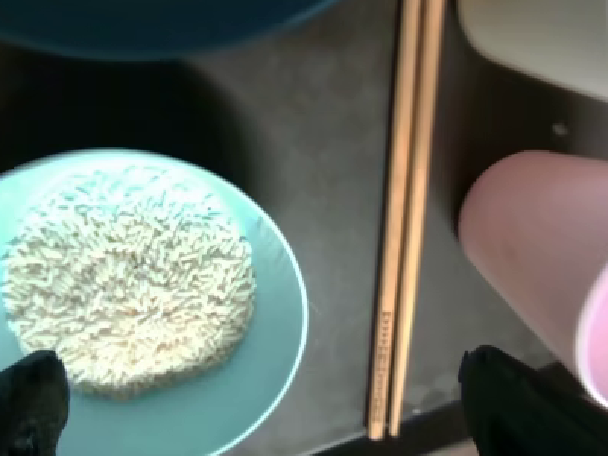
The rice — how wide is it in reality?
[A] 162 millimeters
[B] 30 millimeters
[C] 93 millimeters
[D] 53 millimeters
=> [C]
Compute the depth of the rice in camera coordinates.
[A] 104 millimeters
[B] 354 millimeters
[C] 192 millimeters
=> [C]
